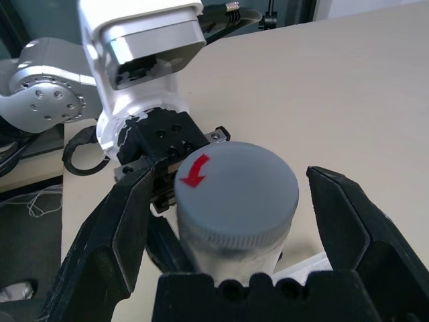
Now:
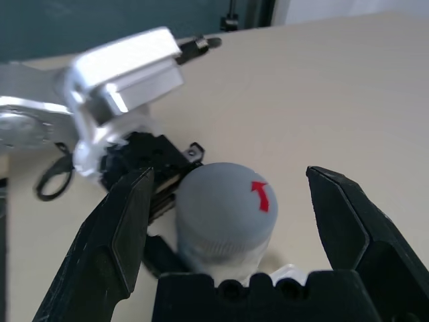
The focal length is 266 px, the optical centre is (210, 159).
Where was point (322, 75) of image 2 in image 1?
[366, 66]
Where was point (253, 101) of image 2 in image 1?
[290, 93]
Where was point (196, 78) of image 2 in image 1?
[231, 73]
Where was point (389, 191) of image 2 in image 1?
out of view
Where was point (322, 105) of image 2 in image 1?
[365, 96]
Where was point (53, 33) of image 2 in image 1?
hidden
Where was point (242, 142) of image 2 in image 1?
[277, 133]
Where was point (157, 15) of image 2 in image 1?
hidden
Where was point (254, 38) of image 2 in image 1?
[292, 34]
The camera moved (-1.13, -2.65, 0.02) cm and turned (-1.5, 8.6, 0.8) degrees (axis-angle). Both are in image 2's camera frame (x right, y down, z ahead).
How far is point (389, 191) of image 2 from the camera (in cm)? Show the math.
In image 1: out of view, so can't triangulate
Estimated depth ~ 37.3 cm
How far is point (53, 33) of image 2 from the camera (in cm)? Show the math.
In image 1: hidden, so can't triangulate
Estimated depth ~ 105.6 cm
